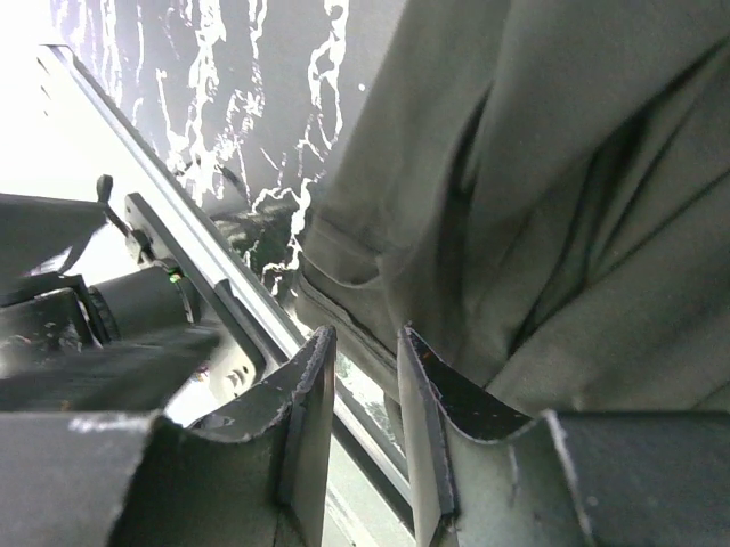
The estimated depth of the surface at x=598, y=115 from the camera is 11.2 cm.
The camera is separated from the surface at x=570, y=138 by 11.8 cm.
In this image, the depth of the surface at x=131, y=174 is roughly 37.7 cm.
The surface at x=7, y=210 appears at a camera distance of 16.3 cm.
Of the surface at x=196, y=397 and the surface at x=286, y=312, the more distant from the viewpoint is the surface at x=196, y=397.
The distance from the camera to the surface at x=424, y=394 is 8.8 cm.
